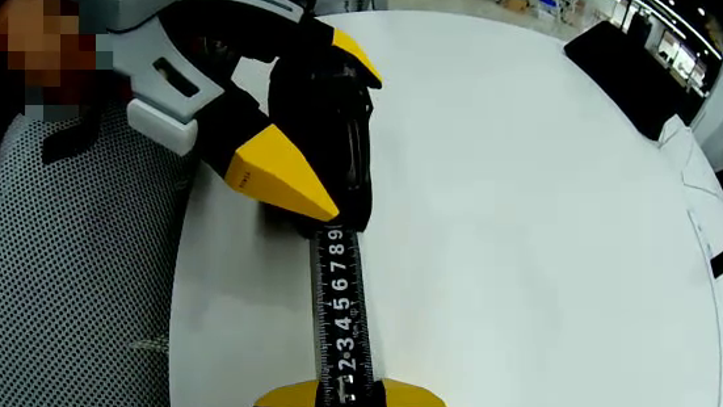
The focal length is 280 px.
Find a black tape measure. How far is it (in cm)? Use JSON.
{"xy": [345, 374], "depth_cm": 10.9}
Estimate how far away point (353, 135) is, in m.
0.118
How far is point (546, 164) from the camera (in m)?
0.180
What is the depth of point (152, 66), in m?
0.069
